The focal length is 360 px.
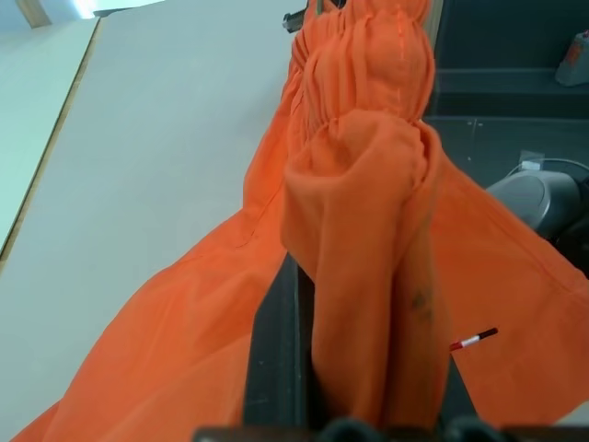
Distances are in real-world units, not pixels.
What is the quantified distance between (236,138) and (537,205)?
0.293 metres

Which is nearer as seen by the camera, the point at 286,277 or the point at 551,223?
the point at 286,277

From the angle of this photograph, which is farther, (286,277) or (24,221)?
(24,221)

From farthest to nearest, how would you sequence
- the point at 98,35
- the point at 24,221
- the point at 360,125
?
the point at 98,35
the point at 24,221
the point at 360,125

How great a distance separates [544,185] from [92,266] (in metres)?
0.401

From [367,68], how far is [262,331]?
5.9cm

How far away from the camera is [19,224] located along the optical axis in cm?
30.1

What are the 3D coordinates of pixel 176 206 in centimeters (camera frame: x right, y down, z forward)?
(-9.5, -1.2, 29.5)

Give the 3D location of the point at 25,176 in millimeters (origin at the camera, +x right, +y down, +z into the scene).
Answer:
(-255, -43, 341)

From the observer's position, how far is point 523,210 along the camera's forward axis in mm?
347

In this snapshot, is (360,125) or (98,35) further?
(98,35)

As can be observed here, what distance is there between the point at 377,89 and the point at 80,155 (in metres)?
0.365

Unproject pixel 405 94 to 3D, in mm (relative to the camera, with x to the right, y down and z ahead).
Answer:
(24, -27, 75)

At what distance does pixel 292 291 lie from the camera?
6.9 cm

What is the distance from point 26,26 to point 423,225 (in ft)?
2.417

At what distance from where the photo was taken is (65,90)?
434mm

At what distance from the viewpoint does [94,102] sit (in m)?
0.416

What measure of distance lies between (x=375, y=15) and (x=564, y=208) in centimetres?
33.0

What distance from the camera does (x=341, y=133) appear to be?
0.071 m

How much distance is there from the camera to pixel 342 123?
0.238 ft

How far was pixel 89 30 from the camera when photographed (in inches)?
21.26

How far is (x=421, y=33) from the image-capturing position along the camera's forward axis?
0.265 ft

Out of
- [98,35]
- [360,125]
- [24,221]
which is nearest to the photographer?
[360,125]
